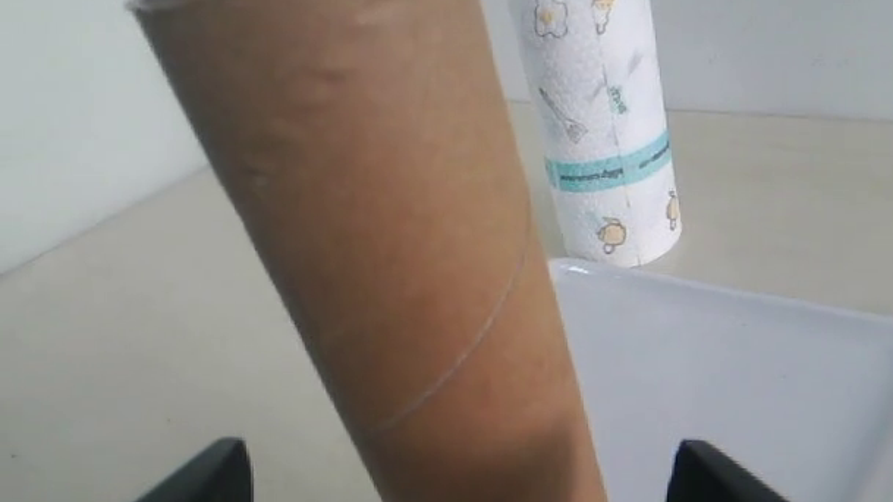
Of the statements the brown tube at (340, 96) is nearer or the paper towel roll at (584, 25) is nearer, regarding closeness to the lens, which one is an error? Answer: The paper towel roll is nearer.
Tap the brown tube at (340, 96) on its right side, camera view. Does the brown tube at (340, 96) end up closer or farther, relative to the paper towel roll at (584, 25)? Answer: Farther.
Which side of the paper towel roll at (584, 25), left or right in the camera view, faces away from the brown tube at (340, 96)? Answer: Right.
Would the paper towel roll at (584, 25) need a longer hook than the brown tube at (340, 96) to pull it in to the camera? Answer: Yes.
